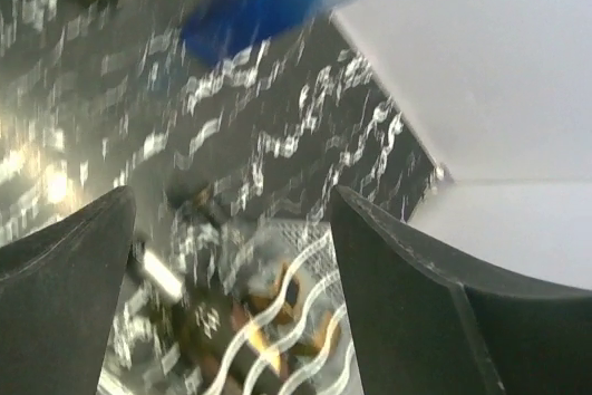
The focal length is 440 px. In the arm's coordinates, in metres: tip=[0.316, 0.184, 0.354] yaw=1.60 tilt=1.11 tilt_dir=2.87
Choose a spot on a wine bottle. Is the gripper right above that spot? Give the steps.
Wine bottle: pixel (206, 317)
Going straight down, the gripper lands at: (62, 202)
Offset right in the image ≈ 0.133 m
Offset up in the image ≈ -0.112 m
Image right, in the arm's axes = (cos(yaw), sin(yaw)) = (cos(1.60), sin(1.60)) = (-0.029, 1.000)
Image up, in the arm's axes = (-sin(yaw), cos(yaw)) = (-1.000, -0.029)
Move = offset right · image right + offset up · image up = 0.133 · (-0.029, 1.000) + (-0.112) · (-1.000, -0.029) = (0.108, 0.136) m
New position = tip + move = (0.316, 0.184) + (0.108, 0.136) = (0.424, 0.320) m
Length of the move = √(0.108² + 0.136²) = 0.174 m
Lined up (within 0.02 m)? 0.174 ≥ 0.02, so no
